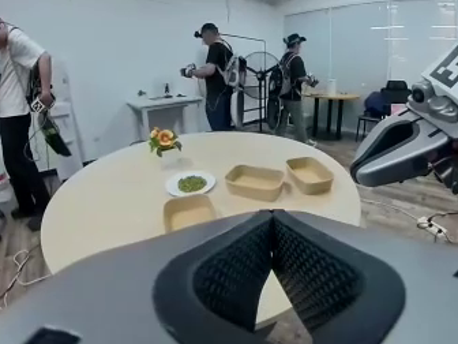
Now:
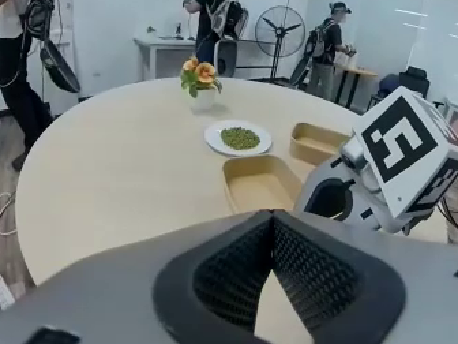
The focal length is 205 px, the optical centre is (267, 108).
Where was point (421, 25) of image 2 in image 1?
[395, 36]
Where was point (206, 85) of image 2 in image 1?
[167, 146]
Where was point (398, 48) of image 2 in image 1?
[376, 65]
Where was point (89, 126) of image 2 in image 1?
[87, 186]
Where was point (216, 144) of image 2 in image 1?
[173, 191]
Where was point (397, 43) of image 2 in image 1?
[373, 60]
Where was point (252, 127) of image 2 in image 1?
[204, 174]
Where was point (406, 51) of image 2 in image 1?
[384, 65]
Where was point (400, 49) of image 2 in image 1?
[378, 66]
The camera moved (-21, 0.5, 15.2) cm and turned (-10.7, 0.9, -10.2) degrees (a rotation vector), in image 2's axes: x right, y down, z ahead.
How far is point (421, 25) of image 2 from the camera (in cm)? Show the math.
Match in image 1: (395, 36)
Lens distortion: too large to triangulate
Depth ≈ 275.8 cm
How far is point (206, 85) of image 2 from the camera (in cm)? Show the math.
Match in image 1: (167, 146)
Lens distortion: too large to triangulate
Depth ≈ 53.7 cm
